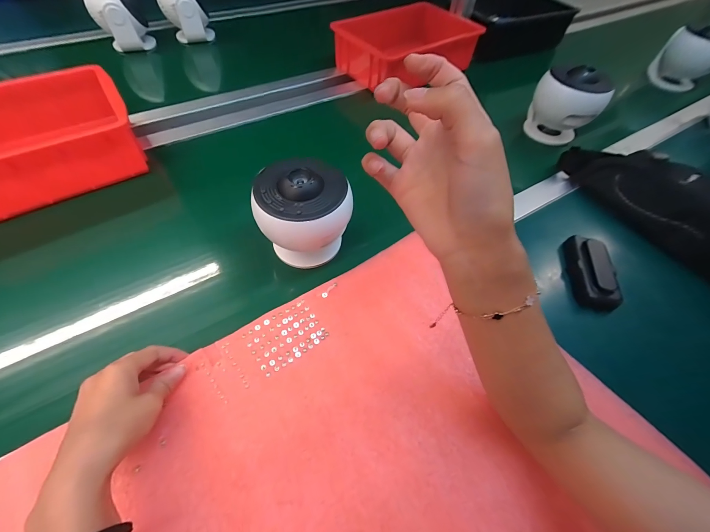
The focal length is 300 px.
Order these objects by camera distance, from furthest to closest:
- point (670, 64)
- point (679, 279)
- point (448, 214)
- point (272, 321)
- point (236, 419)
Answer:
point (670, 64)
point (679, 279)
point (272, 321)
point (236, 419)
point (448, 214)

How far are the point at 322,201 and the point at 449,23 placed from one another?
721 mm

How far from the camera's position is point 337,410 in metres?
0.291

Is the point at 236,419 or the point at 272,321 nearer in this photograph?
the point at 236,419

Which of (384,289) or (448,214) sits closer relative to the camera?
(448,214)

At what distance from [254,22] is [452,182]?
102.9 cm

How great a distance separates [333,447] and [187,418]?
5.55 inches

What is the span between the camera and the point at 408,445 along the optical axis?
0.916 ft

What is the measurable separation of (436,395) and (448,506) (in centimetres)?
8.9

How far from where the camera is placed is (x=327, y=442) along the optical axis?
0.910 ft

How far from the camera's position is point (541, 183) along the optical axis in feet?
1.832

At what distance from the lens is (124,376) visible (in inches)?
9.74

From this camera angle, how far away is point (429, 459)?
0.274 meters

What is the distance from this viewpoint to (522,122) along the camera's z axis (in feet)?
2.112

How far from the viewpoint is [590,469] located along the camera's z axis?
21.0 cm

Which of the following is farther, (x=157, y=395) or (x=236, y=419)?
(x=236, y=419)

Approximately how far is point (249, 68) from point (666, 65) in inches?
53.86

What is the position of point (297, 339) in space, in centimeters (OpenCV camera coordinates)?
(-6.3, 8.1, 33.2)

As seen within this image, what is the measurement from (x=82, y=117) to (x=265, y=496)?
2.242 ft

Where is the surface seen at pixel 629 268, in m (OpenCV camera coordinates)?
(0.399, 0.004, 0.438)

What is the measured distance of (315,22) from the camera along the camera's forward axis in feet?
3.107

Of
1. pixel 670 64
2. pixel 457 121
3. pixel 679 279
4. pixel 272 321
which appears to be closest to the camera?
pixel 457 121

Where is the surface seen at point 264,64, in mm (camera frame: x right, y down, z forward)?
(-283, -634, 942)
